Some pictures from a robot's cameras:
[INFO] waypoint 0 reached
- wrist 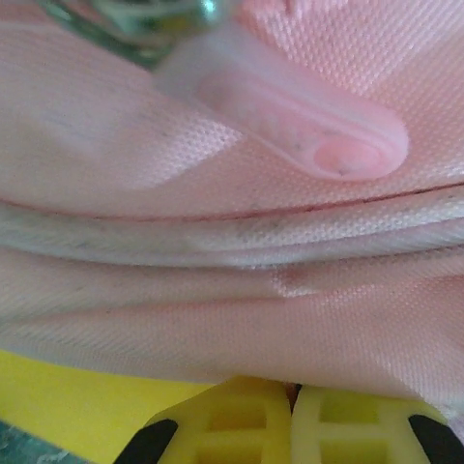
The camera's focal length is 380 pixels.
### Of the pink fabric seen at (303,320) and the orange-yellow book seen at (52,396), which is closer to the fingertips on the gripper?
the pink fabric

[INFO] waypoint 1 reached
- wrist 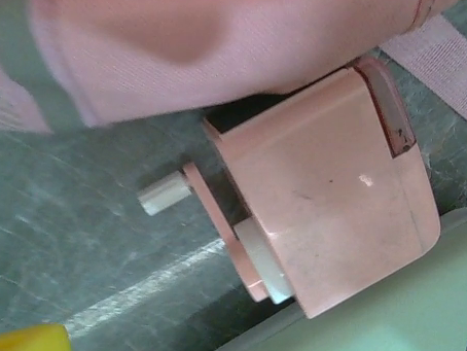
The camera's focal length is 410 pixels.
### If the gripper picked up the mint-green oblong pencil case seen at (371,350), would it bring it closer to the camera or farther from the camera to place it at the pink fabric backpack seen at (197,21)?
closer

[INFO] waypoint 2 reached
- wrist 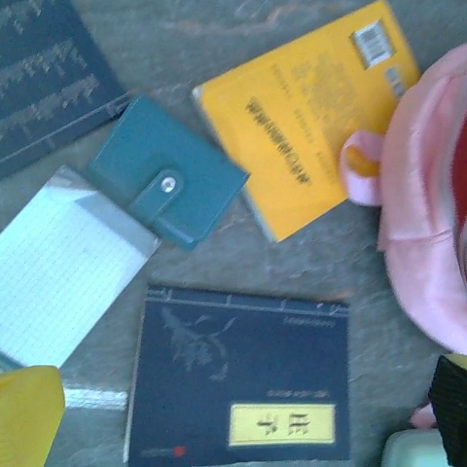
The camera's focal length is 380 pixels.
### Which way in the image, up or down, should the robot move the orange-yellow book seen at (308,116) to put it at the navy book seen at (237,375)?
down

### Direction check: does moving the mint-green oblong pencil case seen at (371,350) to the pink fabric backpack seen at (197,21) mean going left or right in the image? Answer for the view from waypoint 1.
left

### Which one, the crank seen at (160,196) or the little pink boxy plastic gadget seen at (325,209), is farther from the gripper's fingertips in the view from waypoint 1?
the crank

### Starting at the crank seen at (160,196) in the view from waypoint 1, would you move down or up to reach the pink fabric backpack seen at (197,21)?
up

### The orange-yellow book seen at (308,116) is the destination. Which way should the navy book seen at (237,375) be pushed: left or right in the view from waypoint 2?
right

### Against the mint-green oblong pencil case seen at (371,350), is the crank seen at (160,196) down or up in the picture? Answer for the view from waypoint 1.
up

